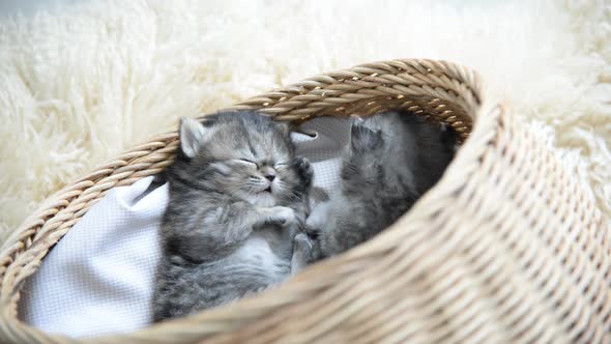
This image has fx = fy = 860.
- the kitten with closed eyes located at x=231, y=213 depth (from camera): 0.58 metres.
